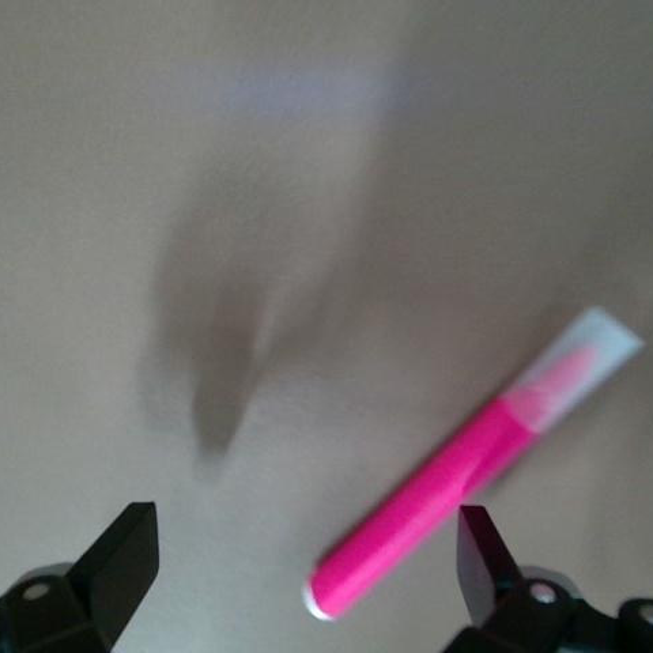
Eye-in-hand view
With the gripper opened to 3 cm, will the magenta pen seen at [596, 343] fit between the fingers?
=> Yes.
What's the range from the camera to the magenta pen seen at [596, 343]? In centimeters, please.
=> The camera is 14.3 cm from the magenta pen seen at [596, 343].
